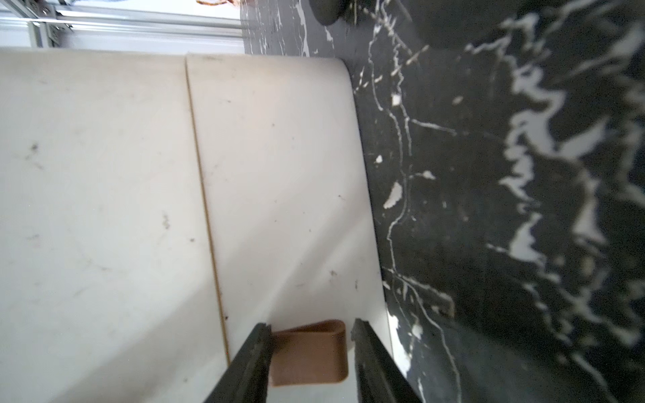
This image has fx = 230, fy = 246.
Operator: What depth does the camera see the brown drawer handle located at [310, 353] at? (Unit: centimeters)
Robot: 8.7 cm
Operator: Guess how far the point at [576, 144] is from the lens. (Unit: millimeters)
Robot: 43 mm
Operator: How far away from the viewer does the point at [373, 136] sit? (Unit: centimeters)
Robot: 10.3 cm
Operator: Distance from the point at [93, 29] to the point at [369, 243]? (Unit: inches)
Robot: 29.0 in
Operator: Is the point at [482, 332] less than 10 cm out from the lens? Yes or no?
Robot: yes
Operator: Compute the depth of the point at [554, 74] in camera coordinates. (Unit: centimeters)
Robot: 4.5 cm
